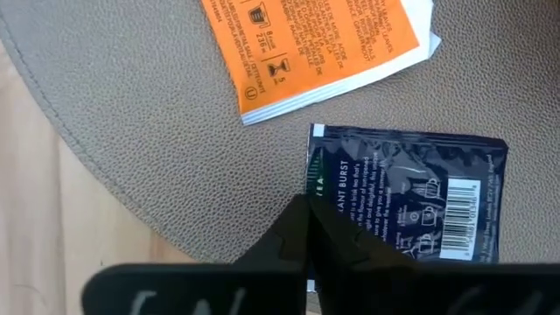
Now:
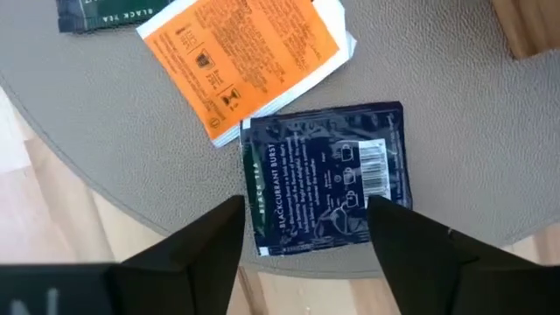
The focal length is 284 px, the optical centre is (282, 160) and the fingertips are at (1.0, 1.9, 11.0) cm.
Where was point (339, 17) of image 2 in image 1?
[425, 10]
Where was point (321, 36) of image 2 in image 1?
[399, 27]
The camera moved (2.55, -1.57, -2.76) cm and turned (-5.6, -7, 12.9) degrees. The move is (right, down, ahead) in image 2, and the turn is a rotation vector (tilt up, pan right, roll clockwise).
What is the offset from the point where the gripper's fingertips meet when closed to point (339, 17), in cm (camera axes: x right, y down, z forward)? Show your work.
Same point in image 1: (425, 10)
Lens distortion: small
With the camera's turn undone = (425, 10) rotated by (5.6, 7, -12.9) degrees = (436, -77)
Parallax in x = 436 - 339 = 97 px
Pixels from centre = 436 - 282 = 154 px
Depth = (focal length * move right - pixels from centre * move ahead) / parallax = (284 * 2.55 - 154 * (-2.76)) / 97 = (724.2 - (-425.04)) / 97 = 1149.24 / 97 = 11.8 cm
Right of the camera = (x - centre x) * depth / focal length = (339 - 282) * 11.8 / 284 = 2.4 cm
Down from the camera = (y - centre y) * depth / focal length = (17 - 160) * 11.8 / 284 = -5.9 cm
From the fingertips = (right, down, depth) - fingertips = (2.4, -5.9, 11.8) - (1.0, 1.9, 11.0) = (1.4, -7.8, 0.8) cm
Would closing now pinch that exact spot? no
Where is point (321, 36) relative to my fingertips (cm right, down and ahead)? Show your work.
Same point in image 1: (399, 27)
Lens distortion: small
With the camera's turn undone = (399, 27) rotated by (5.6, 7, -12.9) degrees = (409, -47)
Parallax in x = 409 - 321 = 88 px
Pixels from centre = 409 - 282 = 127 px
Depth = (focal length * move right - pixels from centre * move ahead) / parallax = (284 * 2.55 - 127 * (-2.76)) / 88 = (724.2 - (-350.52)) / 88 = 1074.72 / 88 = 12.2 cm
Right of the camera = (x - centre x) * depth / focal length = (321 - 282) * 12.2 / 284 = 1.7 cm
Down from the camera = (y - centre y) * depth / focal length = (36 - 160) * 12.2 / 284 = -5.3 cm
From the fingertips = (right, down, depth) - fingertips = (1.7, -5.3, 12.2) - (1.0, 1.9, 11.0) = (0.7, -7.2, 1.2) cm
Would closing now pinch that exact spot? no
